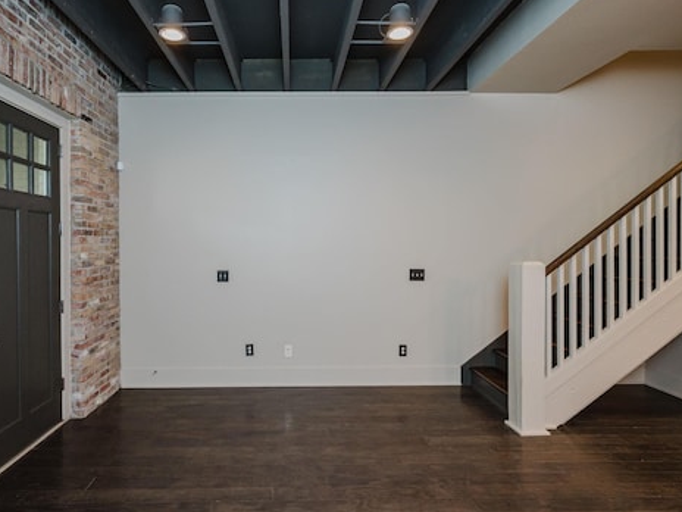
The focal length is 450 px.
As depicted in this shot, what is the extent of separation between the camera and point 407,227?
446 cm

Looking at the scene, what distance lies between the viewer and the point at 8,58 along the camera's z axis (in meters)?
2.45

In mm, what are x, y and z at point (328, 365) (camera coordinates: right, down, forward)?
(-137, 1082, 4400)

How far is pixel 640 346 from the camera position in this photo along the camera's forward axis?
361cm

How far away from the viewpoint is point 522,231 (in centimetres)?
457

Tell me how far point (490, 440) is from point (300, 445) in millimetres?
1342

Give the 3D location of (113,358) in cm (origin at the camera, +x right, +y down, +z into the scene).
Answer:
(-214, 96, 399)

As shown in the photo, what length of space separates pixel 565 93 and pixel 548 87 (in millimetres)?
317

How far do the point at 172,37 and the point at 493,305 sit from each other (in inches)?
145

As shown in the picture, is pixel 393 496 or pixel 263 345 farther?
pixel 263 345

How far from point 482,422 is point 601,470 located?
0.85 metres

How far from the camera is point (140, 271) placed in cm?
418

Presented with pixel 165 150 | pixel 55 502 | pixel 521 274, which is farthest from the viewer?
pixel 165 150

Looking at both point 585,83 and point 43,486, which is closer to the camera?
point 43,486

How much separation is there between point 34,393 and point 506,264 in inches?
164

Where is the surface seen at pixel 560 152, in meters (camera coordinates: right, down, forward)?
(2.10, -1.00, 4.56)

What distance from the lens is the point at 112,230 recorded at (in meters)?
3.98

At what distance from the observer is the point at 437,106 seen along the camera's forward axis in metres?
4.46

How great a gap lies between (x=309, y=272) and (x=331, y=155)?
1171 mm

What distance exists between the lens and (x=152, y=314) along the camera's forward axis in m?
4.20

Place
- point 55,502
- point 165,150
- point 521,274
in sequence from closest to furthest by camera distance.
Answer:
1. point 55,502
2. point 521,274
3. point 165,150

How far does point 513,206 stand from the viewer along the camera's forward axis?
179 inches

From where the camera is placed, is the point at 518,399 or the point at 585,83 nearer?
the point at 518,399
